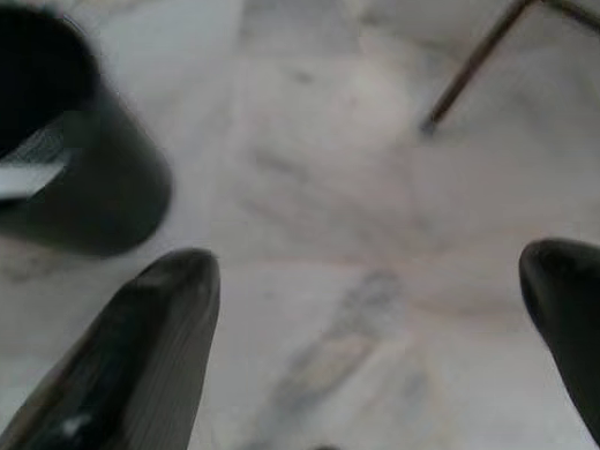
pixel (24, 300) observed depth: 0.834 meters
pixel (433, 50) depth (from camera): 0.853 meters
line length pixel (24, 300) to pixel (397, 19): 0.839 meters
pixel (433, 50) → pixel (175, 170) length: 0.511 meters
